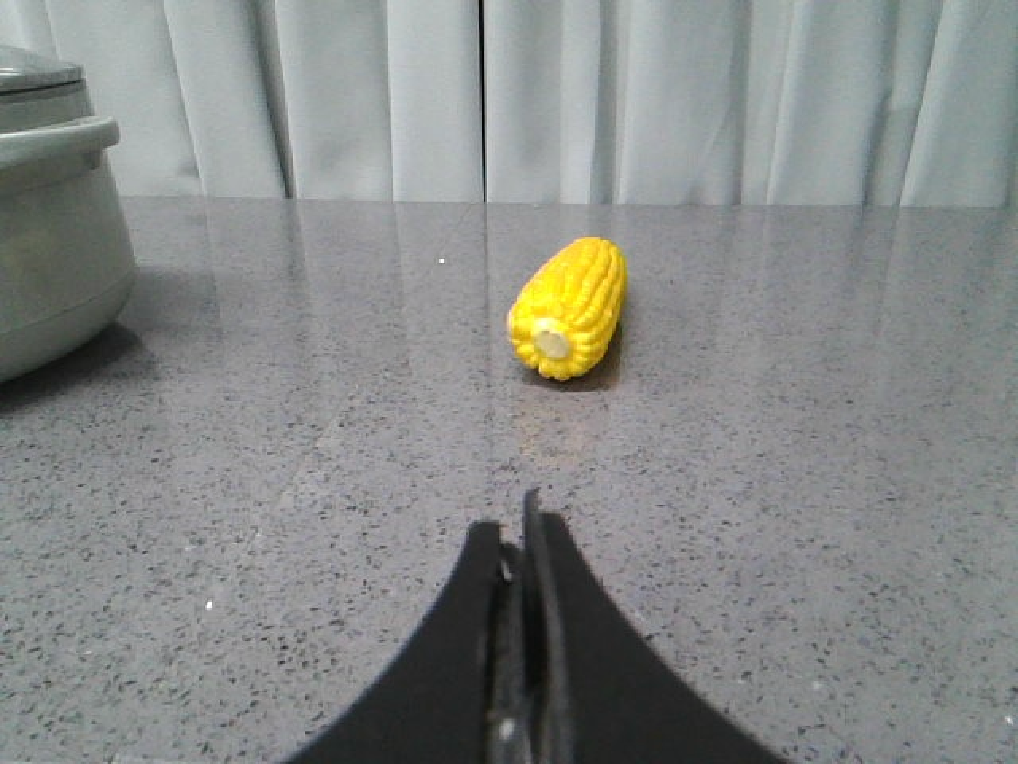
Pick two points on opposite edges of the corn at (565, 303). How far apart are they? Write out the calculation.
Physical size ≈ 5.4 cm
Opposite edges: (525, 283), (616, 329)
Size in pixels = √((616 - 525)² + (329 - 283)²) = 102 px
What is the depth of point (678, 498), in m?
0.30
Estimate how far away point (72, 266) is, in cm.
38.1
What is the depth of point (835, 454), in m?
0.33
